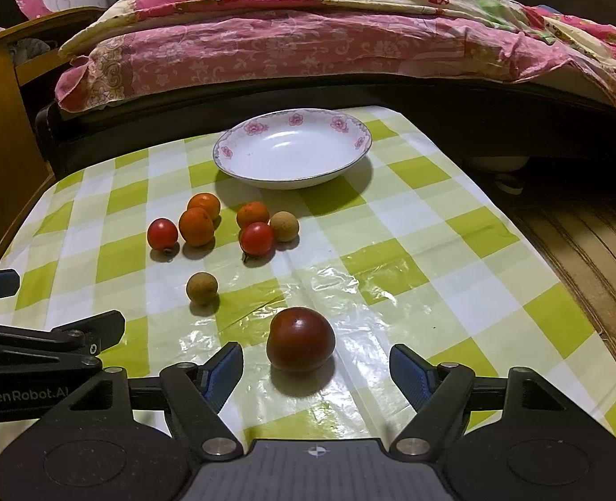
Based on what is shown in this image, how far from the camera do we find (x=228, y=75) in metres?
0.42

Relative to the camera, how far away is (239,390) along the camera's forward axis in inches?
7.66

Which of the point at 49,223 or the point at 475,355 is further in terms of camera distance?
the point at 49,223

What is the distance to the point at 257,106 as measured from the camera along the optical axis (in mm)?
457

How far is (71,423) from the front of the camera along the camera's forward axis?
5.1 centimetres

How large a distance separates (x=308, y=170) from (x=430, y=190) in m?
0.14

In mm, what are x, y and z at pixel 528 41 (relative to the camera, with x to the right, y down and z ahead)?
(439, -436, 459)

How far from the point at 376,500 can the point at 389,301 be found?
20.4cm

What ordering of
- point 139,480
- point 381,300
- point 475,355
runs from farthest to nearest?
point 381,300, point 475,355, point 139,480

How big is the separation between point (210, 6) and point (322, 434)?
548 mm

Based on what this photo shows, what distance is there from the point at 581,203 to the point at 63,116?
4.236 ft

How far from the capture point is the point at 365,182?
1.148ft

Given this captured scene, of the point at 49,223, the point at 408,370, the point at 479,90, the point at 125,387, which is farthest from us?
the point at 479,90

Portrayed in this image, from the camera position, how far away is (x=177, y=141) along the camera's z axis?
0.44 metres

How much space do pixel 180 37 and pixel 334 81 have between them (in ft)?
0.81

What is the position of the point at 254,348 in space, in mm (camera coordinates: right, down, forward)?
(-37, 67, 217)

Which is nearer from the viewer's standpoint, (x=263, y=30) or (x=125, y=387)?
(x=125, y=387)

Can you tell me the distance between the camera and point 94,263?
283 mm

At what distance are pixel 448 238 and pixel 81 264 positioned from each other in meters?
0.36

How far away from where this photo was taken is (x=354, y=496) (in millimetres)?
42

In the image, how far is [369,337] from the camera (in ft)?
0.71

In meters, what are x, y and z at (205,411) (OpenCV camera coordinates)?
(-0.024, 0.037, 0.067)

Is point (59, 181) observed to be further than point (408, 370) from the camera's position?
Yes
